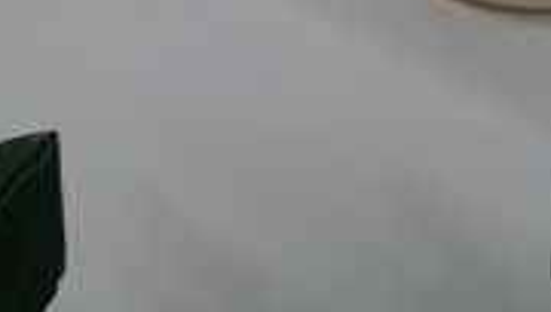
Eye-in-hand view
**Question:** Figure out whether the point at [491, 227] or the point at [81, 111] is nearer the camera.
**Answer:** the point at [491, 227]

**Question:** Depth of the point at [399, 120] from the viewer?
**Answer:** 202mm

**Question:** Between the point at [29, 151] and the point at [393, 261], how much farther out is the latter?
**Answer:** 87mm

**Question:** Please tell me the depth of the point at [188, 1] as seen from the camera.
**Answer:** 241mm

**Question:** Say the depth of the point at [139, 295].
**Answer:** 172mm

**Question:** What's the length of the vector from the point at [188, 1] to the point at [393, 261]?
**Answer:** 124mm

